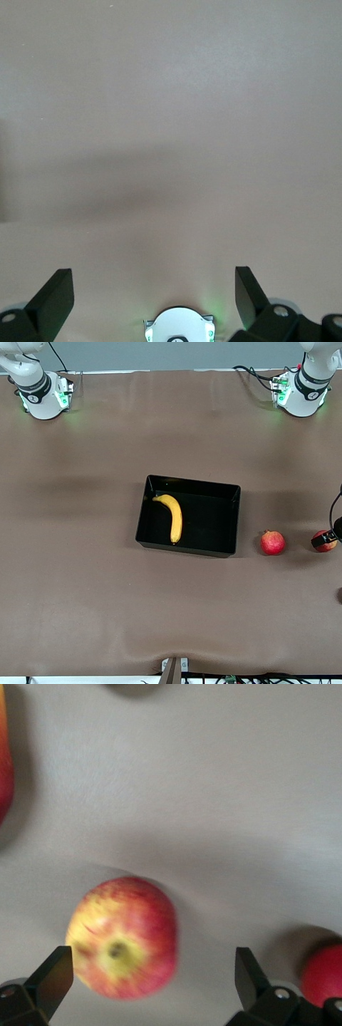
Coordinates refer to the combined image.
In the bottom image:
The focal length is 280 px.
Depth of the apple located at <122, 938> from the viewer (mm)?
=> 150mm
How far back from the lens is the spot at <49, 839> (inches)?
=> 8.1in
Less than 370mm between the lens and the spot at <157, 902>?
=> yes
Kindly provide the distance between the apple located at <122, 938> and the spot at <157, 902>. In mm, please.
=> 28mm
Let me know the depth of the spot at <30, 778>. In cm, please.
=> 19.9cm
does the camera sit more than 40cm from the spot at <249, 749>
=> no
